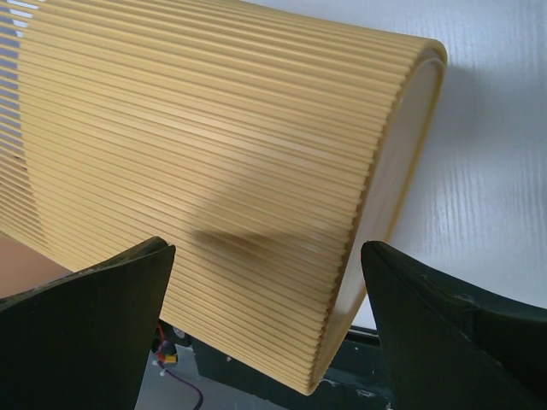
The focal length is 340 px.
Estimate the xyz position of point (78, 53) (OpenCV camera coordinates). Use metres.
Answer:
(-0.095, -0.073, 0.163)

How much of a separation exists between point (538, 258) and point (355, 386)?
242 mm

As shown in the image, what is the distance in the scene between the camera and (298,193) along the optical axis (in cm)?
13.3

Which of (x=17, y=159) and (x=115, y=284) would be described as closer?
(x=115, y=284)

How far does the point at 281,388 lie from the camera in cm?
46.1

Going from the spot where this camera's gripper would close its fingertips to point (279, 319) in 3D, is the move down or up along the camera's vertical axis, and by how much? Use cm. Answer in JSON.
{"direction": "down", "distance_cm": 3.4}

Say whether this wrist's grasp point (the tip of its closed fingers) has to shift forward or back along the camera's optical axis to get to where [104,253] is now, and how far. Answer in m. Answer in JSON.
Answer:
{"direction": "forward", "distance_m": 0.029}

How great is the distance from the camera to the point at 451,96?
266mm

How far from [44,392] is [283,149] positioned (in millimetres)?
102

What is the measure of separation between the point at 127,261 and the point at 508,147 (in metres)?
0.278

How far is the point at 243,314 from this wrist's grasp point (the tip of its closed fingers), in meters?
0.037

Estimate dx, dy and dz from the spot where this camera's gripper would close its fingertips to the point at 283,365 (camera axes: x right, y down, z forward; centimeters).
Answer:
(0.8, 5.8, 0.8)

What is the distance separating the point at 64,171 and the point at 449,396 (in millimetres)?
193

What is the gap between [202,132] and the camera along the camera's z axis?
143 mm

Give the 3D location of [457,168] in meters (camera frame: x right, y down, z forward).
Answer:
(0.155, -0.028, 0.277)

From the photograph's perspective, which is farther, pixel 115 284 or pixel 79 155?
pixel 79 155

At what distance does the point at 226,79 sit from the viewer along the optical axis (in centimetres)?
13.9

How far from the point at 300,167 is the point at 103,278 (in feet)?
0.256

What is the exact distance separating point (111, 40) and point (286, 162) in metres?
0.106

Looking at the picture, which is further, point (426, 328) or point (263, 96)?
point (263, 96)

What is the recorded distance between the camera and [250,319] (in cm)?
15.7

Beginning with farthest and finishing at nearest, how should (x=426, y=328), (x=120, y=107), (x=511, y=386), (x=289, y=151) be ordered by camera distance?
(x=120, y=107), (x=289, y=151), (x=426, y=328), (x=511, y=386)

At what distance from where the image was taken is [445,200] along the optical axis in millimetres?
288

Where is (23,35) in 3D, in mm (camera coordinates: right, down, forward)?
(-131, -88, 176)

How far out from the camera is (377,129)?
0.401ft

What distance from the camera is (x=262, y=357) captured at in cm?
16.0

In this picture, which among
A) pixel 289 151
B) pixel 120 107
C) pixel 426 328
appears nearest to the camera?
pixel 426 328
